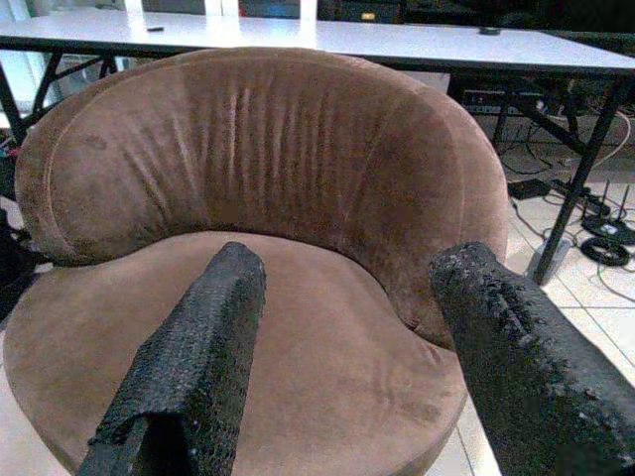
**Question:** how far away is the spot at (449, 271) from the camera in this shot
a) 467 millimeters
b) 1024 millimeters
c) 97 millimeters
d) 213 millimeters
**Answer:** c

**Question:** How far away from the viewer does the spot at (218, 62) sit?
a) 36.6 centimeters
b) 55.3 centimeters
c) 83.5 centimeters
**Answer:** c

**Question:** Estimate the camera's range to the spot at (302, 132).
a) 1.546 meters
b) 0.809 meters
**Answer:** b

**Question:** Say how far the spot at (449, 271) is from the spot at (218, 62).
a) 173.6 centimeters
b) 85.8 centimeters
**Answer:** b

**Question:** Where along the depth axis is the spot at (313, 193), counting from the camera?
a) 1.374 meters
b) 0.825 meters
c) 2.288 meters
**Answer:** b

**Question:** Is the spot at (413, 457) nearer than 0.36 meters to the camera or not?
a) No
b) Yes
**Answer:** a

